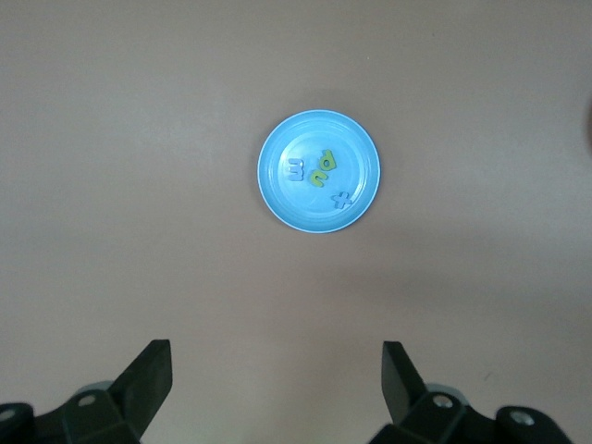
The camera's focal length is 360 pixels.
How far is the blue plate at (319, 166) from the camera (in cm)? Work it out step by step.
Real span ≈ 19.9 cm
Edge pixels: (319, 110), (319, 232)
Span in pixels = 232 - 110 = 122 px
Distance from the camera = focal length · real span / span in pixels = 360 · 19.9 / 122 = 58.7 cm
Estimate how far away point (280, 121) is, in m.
0.599
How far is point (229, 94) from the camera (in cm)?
59.4
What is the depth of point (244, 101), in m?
0.595
